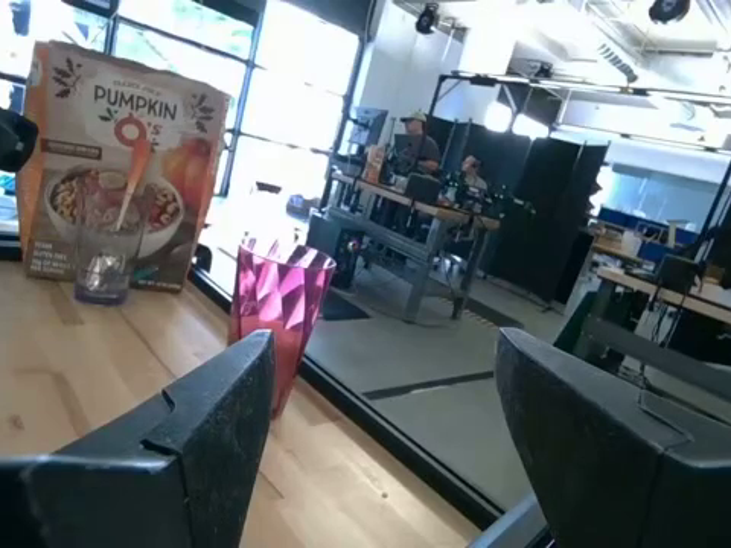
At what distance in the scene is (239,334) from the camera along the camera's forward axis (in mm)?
445

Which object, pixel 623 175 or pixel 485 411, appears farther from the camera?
pixel 623 175

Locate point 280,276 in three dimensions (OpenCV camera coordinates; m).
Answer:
(-0.072, 0.002, 0.422)

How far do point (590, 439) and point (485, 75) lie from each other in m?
5.680

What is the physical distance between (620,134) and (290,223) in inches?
139.67

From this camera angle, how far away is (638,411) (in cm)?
7.2

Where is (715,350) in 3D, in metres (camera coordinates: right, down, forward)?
(1.800, 0.396, 2.584)

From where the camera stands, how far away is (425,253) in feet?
11.394

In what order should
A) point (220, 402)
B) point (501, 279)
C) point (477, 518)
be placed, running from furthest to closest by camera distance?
1. point (501, 279)
2. point (477, 518)
3. point (220, 402)

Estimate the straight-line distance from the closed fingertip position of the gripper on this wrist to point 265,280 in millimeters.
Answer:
328

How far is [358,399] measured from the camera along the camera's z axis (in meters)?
0.522

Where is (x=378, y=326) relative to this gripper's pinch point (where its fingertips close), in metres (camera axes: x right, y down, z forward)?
(0.080, 0.348, 3.379)

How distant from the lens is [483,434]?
2.471 m

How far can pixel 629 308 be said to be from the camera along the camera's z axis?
2.680 meters

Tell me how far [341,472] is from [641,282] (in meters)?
2.305

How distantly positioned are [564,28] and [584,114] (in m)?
0.937

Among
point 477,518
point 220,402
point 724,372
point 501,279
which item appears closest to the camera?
point 220,402

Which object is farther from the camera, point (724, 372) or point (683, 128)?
point (683, 128)

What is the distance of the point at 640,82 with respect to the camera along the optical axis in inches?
206.15

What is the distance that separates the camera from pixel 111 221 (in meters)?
0.621

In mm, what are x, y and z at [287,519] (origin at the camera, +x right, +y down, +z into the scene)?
(-56, 175, 352)

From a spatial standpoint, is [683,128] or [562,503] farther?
[683,128]

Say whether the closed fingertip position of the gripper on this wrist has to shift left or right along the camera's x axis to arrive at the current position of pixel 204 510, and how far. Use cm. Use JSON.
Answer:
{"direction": "left", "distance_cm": 2.9}

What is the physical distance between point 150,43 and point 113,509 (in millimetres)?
4973

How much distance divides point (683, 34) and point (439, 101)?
239.1 cm

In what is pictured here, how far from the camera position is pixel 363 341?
123.30 inches

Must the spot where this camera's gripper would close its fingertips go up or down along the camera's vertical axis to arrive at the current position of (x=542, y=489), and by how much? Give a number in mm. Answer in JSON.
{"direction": "down", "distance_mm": 20}
